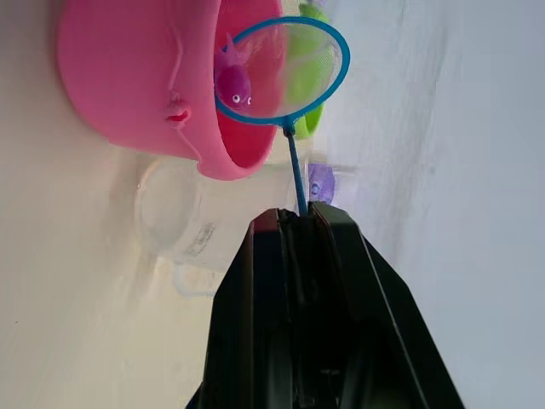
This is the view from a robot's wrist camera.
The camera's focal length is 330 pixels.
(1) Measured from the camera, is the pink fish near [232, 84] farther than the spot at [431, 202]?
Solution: No
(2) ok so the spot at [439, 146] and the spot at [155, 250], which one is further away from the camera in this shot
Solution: The spot at [439, 146]
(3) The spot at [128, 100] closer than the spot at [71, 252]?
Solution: Yes
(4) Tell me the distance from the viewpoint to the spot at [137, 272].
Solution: Roughly 229 mm
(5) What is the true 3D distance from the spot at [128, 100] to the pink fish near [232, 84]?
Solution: Roughly 60 mm
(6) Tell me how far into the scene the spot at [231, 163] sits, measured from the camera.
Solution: Roughly 164 mm
